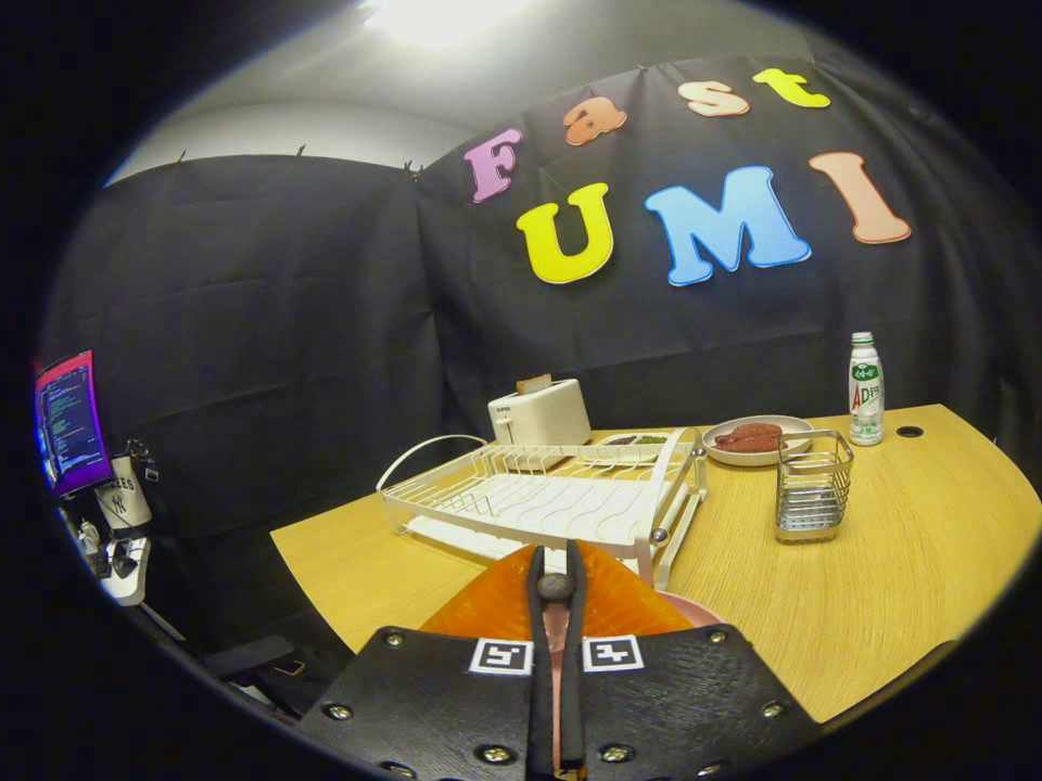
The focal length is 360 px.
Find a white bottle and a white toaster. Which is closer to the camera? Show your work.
White bottle: at (862, 388), depth ≈ 39.0 cm
White toaster: at (538, 419), depth ≈ 65.4 cm
Depths: 39.0 < 65.4
Closer: white bottle
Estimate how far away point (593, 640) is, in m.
0.066
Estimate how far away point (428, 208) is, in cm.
115.3
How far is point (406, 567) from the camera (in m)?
0.355
